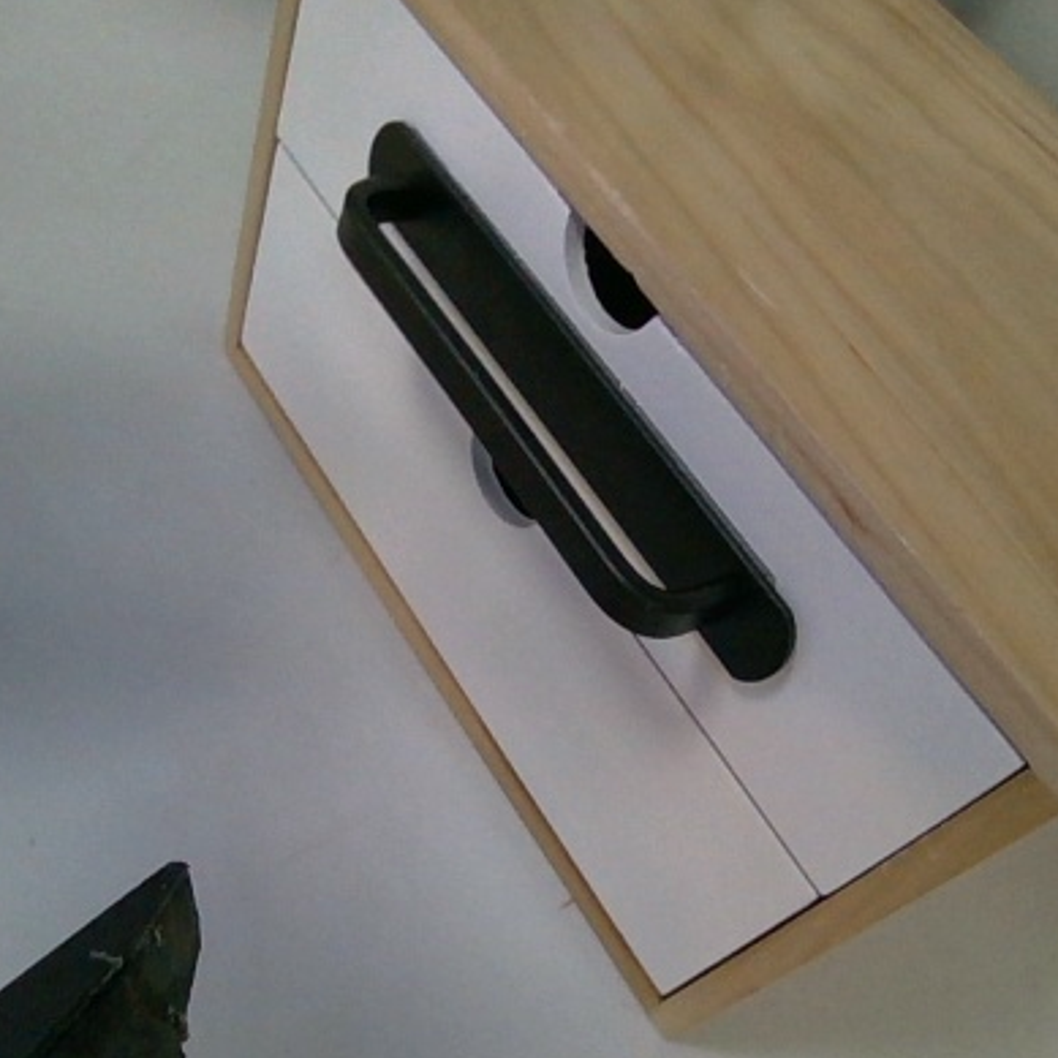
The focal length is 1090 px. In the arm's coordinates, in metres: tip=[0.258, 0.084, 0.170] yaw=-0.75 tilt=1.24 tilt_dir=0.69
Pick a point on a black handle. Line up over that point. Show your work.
Black handle: pixel (490, 338)
Spot straight below the gripper: below the picture
Gap right in the picture ≈ 0.011 m
Gap up in the picture ≈ 0.214 m
Picture right, in the arm's axes = (cos(yaw), sin(yaw)) = (cos(-0.75), sin(-0.75)) = (0.732, -0.682)
Picture up, in the arm's axes = (-sin(yaw), cos(yaw)) = (0.682, 0.732)
Move = gap right · picture right + gap up · picture up = 0.011 · (0.732, -0.682) + 0.214 · (0.682, 0.732) = (0.154, 0.149) m
New position = tip + move = (0.258, 0.084) + (0.154, 0.149) = (0.412, 0.233) m
Distance to move = √(0.154² + 0.149²) = 0.214 m
Lined up to begin with (within 0.02 m)? 0.214 ≥ 0.02, so no
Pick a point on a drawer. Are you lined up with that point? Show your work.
Drawer: pixel (858, 746)
Spot straight below the gripper: below the picture
Gap right in the picture ≈ 0.112 m
Gap up in the picture ≈ 0.104 m
Picture right, in the arm's axes = (cos(yaw), sin(yaw)) = (cos(-0.75), sin(-0.75)) = (0.732, -0.682)
Picture up, in the arm's axes = (-sin(yaw), cos(yaw)) = (0.682, 0.732)
Move = gap right · picture right + gap up · picture up = 0.112 · (0.732, -0.682) + 0.104 · (0.682, 0.732) = (0.153, 0.000) m
New position = tip + move = (0.258, 0.084) + (0.153, 0.000) = (0.411, 0.084) m
Distance to move = √(0.153² + 0.000²) = 0.153 m
Lined up (within 0.02 m)? 0.153 ≥ 0.02, so no
